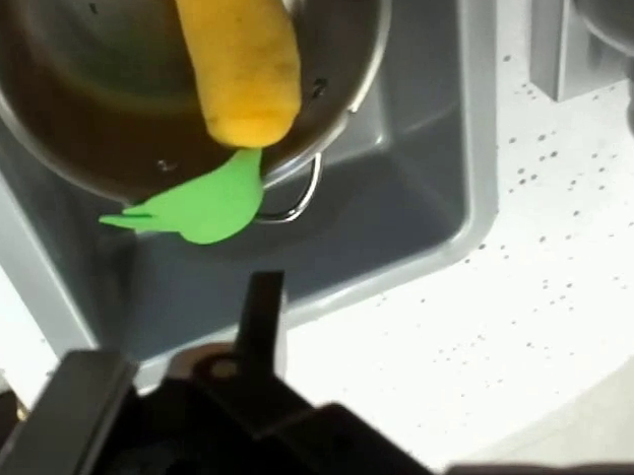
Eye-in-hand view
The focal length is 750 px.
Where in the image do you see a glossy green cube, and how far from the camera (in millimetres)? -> No glossy green cube visible
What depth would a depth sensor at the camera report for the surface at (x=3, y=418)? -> Roughly 1079 millimeters
